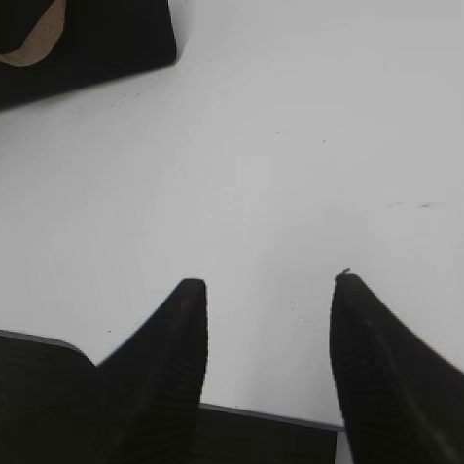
Does the bag at column 110, row 39 appear on the left or right relative to the tool tip? Use a full sentence.

Relative to my fingers, the bag at column 110, row 39 is on my left.

Vertically, in the gripper's view, how far is the bag at column 110, row 39 from the jaws' center line? [centimetres] Use a full sentence.

Seen from the wrist camera, the bag at column 110, row 39 sits off the gripper axis vertically, at 3.9 centimetres up.

Camera distance of the bag at column 110, row 39? [centimetres] Use a full sentence.

The z-distance from the camera to the bag at column 110, row 39 is 42.8 centimetres.

